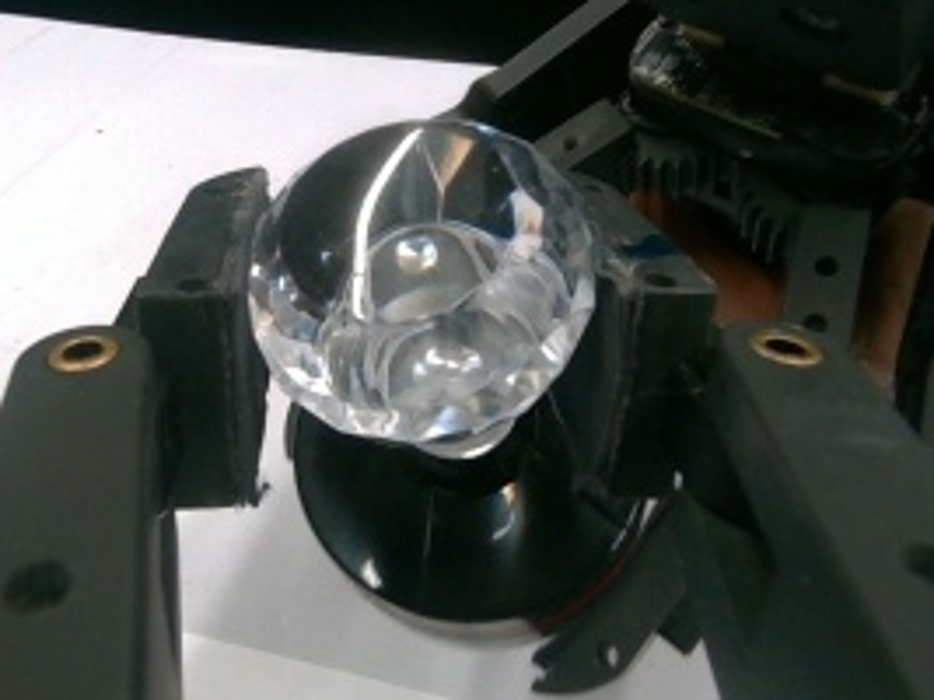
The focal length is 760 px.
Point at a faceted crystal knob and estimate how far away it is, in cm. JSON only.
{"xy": [421, 274], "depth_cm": 8.8}
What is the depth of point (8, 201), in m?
0.358
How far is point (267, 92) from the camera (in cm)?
43.3
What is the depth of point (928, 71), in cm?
12.1
